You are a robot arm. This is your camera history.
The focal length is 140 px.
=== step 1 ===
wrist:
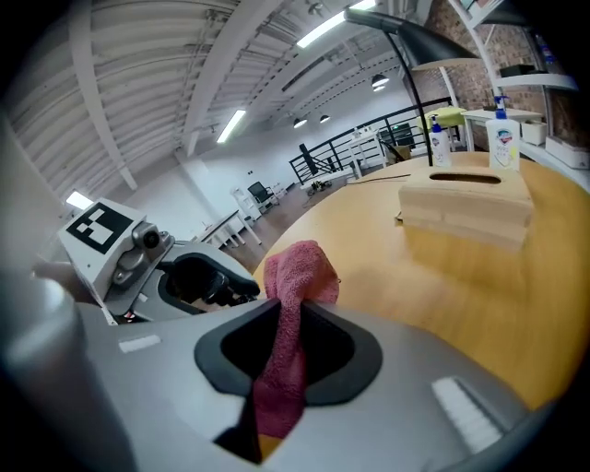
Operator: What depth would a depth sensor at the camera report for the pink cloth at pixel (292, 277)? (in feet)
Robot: Approximately 0.3 feet.
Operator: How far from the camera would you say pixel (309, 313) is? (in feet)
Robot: Approximately 0.3 feet.
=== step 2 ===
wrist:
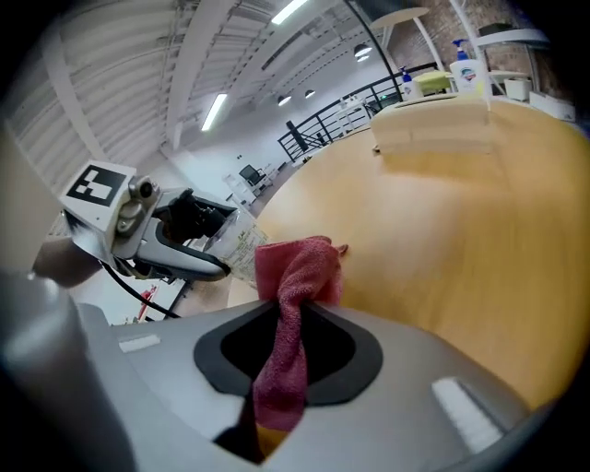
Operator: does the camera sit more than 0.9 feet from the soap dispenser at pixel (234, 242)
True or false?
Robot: False.
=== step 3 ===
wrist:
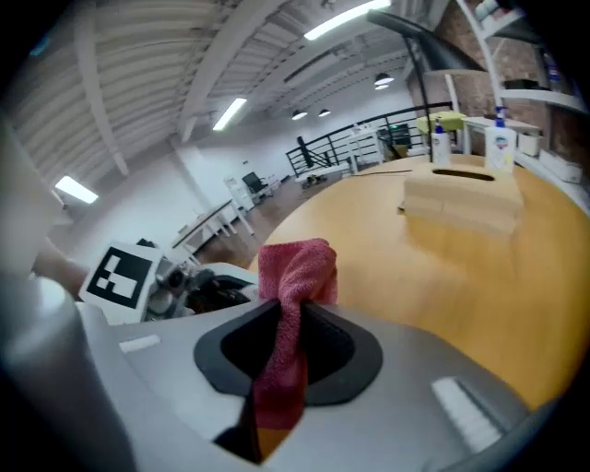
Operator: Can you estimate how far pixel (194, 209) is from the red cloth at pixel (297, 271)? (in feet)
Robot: Approximately 13.0 feet.
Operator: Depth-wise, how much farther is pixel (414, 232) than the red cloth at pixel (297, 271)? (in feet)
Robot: Approximately 0.4 feet.
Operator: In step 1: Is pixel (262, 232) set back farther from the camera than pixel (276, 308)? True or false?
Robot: True.
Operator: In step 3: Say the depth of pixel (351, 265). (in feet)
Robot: Approximately 0.8 feet.
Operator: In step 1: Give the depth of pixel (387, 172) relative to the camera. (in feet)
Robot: Approximately 1.6 feet.
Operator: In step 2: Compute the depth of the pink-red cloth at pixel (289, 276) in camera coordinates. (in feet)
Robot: Approximately 0.4 feet.
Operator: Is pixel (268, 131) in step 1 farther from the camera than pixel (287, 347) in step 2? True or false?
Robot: True.
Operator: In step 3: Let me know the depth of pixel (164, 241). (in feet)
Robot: Approximately 8.7 feet.
